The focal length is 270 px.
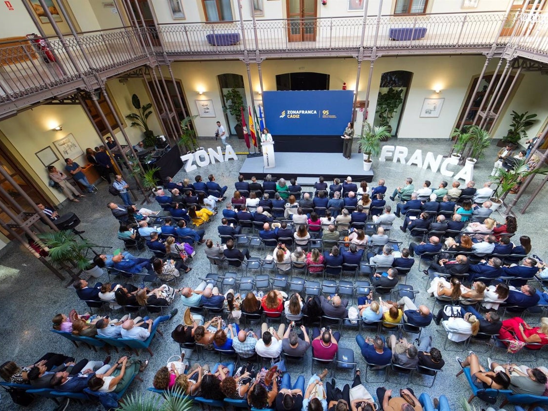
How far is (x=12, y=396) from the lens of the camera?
453 centimetres

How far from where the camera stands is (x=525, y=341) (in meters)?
4.30

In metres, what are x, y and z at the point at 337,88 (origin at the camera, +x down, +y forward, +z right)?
(-5.28, 12.08, 2.88)

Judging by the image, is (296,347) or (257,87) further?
(257,87)

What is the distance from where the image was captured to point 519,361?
4.62 meters

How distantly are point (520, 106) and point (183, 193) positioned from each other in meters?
13.9

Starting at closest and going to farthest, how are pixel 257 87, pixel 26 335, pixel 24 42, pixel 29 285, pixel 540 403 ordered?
pixel 540 403
pixel 26 335
pixel 29 285
pixel 24 42
pixel 257 87

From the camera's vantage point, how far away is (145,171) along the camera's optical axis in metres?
10.7

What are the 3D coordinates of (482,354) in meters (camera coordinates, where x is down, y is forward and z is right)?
(2.71, 4.78, 3.79)

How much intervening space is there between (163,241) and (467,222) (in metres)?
8.28

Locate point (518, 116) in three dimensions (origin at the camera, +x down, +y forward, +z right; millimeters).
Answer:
(-3645, 10699, 10002)

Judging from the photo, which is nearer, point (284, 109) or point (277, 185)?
point (277, 185)

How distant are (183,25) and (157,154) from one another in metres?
5.53

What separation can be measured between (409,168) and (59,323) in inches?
446

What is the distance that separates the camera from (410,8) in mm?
10092

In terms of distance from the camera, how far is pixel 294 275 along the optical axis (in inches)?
257

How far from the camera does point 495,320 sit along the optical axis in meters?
4.26

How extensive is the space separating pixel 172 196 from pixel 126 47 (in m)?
5.81

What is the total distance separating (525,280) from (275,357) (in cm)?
518

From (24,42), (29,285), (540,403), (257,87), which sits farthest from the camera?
(257,87)

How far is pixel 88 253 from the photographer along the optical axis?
25.6 ft

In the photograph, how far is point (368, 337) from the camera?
16.6 feet

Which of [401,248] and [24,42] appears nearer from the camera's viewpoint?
[401,248]
